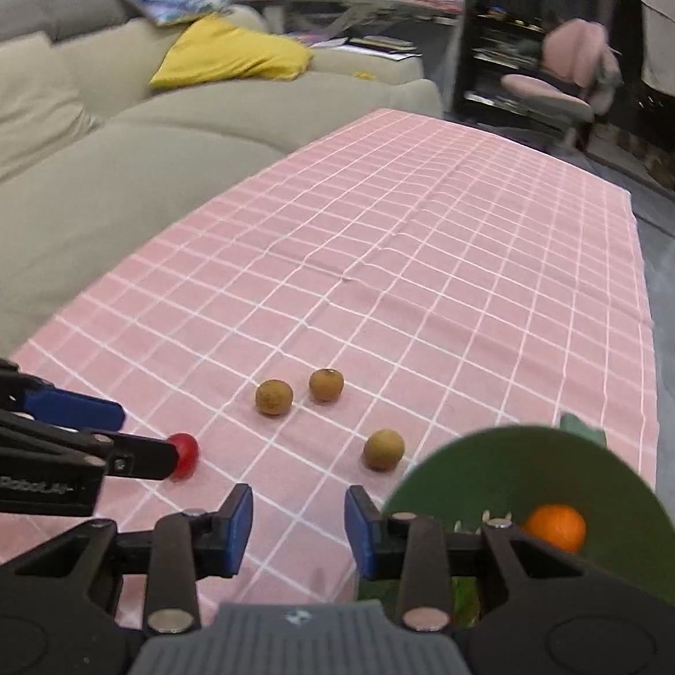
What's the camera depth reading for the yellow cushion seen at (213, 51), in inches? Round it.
40
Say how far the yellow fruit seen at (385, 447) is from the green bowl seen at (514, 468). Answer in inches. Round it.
3
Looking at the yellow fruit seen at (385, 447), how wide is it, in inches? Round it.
1
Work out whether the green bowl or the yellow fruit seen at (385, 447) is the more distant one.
yellow fruit
